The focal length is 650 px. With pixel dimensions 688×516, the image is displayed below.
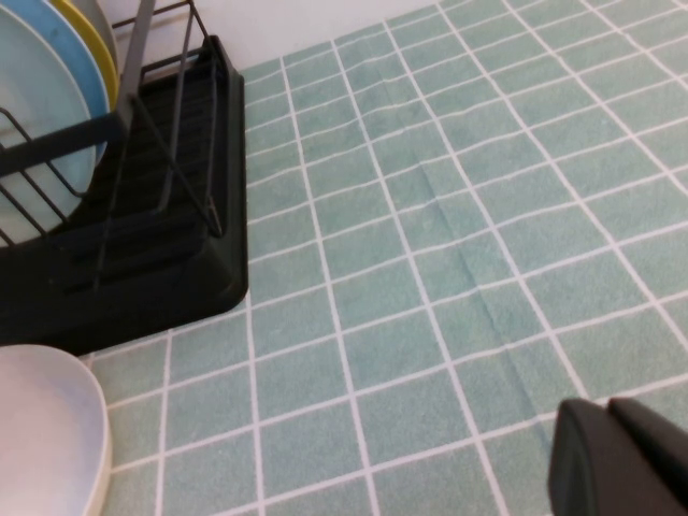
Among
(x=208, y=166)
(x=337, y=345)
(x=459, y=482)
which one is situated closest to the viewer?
(x=459, y=482)

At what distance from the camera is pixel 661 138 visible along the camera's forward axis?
39.5 centimetres

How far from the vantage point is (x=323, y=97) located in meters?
0.539

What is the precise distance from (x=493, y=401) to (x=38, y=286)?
0.265m

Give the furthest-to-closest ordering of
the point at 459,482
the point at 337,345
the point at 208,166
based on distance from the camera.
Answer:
the point at 208,166 > the point at 337,345 > the point at 459,482

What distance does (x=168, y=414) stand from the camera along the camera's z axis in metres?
0.352

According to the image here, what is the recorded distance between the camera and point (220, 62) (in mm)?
560

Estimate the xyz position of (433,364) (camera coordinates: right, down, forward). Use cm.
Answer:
(5.0, 5.1, 33.1)

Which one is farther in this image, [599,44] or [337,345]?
[599,44]

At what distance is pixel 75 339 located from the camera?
391mm

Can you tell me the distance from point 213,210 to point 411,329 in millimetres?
140

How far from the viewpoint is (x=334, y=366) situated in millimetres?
347

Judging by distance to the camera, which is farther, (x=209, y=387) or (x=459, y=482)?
(x=209, y=387)

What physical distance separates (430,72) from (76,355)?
0.336 metres

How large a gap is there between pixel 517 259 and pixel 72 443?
260 mm

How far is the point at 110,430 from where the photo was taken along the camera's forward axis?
35.3 cm

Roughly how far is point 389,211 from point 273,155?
12.5cm

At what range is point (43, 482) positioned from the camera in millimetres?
336

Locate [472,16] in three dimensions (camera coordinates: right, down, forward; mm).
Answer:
(118, -214, 562)

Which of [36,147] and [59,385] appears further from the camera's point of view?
[59,385]

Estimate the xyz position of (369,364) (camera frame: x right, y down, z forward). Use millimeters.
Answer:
(18, 53, 341)

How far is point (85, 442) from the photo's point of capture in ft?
1.124

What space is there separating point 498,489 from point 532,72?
0.319 meters
